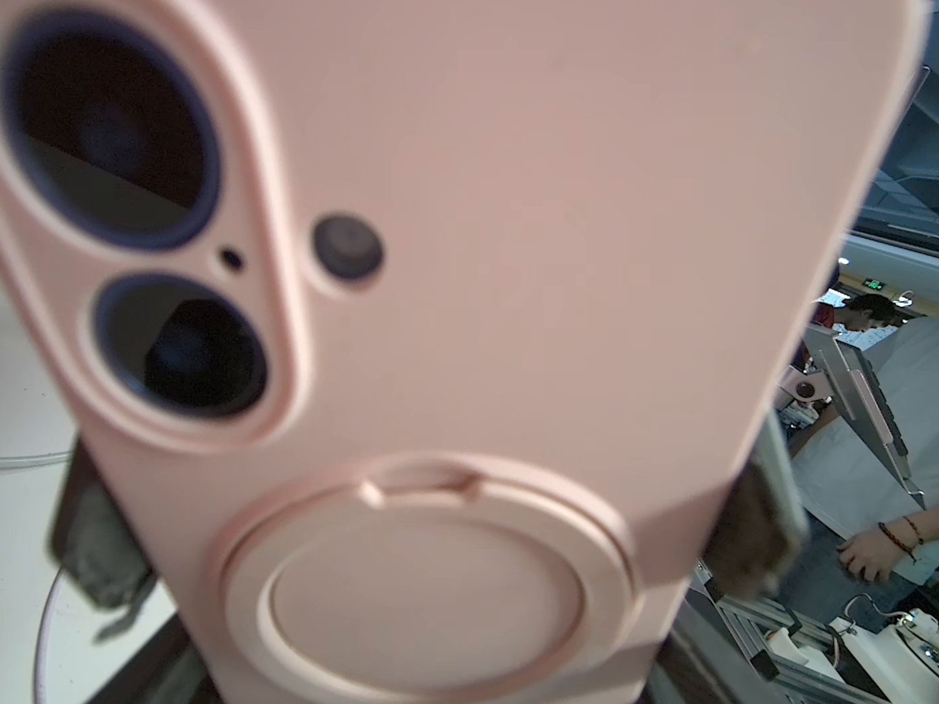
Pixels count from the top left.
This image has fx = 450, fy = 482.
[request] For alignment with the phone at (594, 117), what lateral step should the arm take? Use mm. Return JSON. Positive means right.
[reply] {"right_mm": 14}
